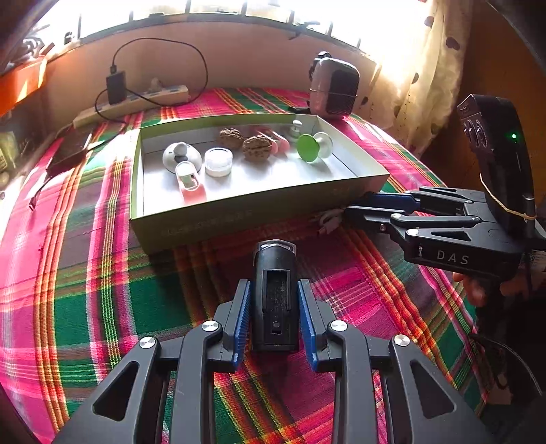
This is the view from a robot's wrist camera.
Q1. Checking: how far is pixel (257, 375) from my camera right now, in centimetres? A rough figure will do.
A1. 10 cm

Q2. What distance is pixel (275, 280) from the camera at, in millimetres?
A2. 111 mm

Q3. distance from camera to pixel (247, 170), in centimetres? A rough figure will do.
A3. 21 cm

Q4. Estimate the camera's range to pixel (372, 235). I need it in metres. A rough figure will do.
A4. 0.18 m

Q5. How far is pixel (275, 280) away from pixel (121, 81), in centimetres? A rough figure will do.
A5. 46 cm

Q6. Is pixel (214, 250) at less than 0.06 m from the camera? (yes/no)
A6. No

